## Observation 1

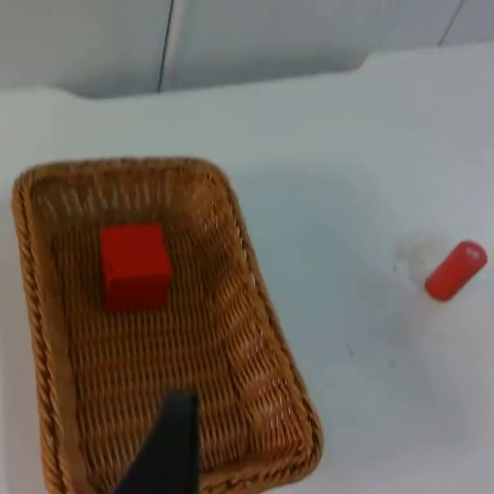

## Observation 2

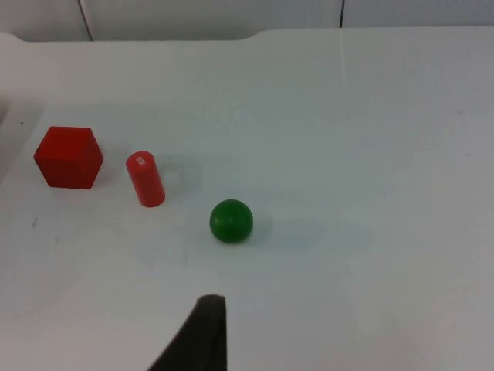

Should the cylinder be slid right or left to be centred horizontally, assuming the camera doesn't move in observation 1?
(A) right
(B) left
(B) left
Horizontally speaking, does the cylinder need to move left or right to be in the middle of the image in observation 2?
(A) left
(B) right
(B) right
